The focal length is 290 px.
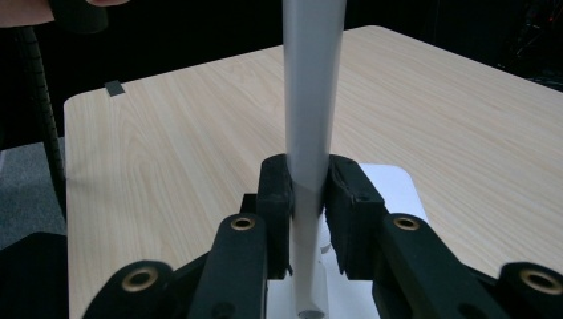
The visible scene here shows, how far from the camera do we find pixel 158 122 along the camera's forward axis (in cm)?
35.5

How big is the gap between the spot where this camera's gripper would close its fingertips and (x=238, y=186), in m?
0.17

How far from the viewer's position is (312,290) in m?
0.12

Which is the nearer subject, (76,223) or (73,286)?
(73,286)

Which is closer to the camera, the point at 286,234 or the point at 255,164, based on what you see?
the point at 286,234

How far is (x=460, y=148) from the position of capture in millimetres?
308

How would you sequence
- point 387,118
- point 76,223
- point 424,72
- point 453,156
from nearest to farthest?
point 76,223
point 453,156
point 387,118
point 424,72

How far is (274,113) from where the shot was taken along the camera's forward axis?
365 millimetres

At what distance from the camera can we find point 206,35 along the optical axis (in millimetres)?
1030

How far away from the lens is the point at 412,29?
1507mm

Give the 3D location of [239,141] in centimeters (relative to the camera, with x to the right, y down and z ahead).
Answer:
(-4.6, -2.0, 32.5)

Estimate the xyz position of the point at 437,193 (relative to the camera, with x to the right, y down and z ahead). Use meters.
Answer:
(0.142, 0.031, 0.261)

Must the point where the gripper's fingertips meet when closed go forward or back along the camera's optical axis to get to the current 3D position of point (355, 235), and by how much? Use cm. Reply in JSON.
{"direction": "back", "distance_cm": 3.5}

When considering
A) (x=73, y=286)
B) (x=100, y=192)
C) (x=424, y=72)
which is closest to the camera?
(x=73, y=286)

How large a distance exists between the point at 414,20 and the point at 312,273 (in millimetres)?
1698

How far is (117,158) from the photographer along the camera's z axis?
307 mm

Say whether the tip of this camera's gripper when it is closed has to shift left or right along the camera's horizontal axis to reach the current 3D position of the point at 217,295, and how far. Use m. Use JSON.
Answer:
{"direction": "left", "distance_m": 0.020}

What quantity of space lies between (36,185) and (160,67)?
27.87 inches

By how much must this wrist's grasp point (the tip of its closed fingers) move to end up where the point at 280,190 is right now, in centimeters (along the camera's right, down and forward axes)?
(-0.9, 0.2, -3.5)

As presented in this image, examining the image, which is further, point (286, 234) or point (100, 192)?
point (100, 192)

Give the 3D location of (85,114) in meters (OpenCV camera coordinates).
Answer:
(-0.255, -0.058, 0.374)

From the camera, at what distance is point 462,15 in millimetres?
1410

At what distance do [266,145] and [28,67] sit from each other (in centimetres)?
20.3

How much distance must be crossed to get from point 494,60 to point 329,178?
5.933ft

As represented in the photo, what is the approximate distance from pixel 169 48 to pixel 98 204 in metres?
0.88

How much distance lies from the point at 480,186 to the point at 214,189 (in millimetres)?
248

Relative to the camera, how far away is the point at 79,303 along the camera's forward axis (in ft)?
0.64
